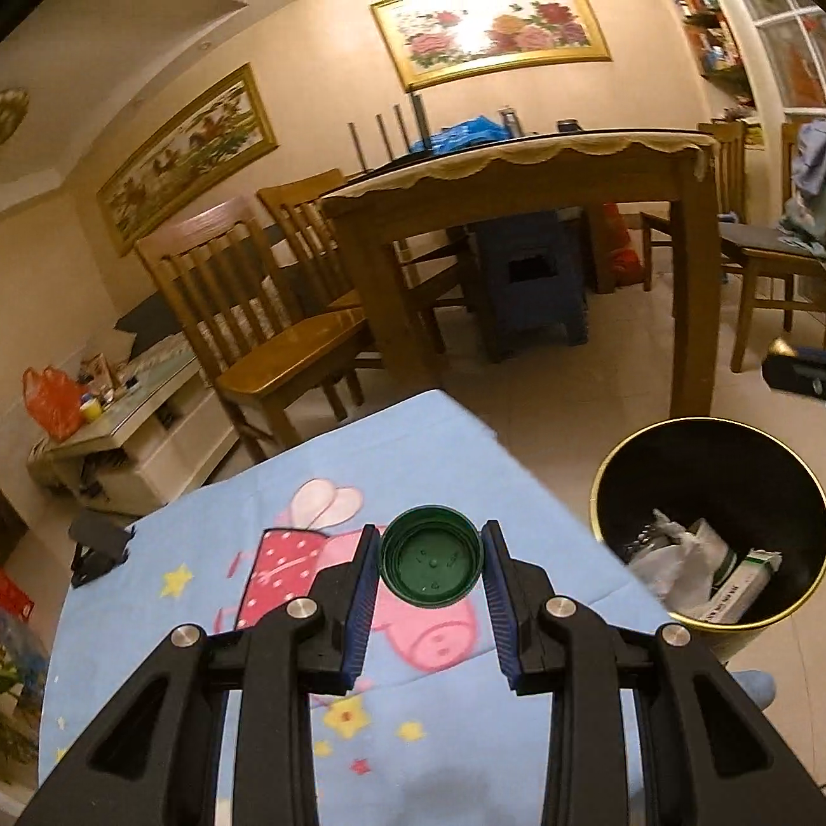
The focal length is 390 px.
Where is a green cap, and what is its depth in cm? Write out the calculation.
Position in the image: (431, 555)
Opposite edges: (428, 608), (435, 506)
Size in pixels = √((435 − 428)² + (608 − 506)²) = 102 px
Real size ≈ 3.2 cm
Depth = focal length × real size ÷ size in pixels = 390 × 3.2 ÷ 102 = 12.2 cm
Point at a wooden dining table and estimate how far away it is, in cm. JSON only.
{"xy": [521, 190], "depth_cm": 62.6}
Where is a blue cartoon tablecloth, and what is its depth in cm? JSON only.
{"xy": [222, 508], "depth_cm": 41.8}
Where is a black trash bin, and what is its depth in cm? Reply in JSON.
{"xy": [711, 527], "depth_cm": 38.8}
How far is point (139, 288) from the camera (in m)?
2.617
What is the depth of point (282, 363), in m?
0.896
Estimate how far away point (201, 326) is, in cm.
103.2
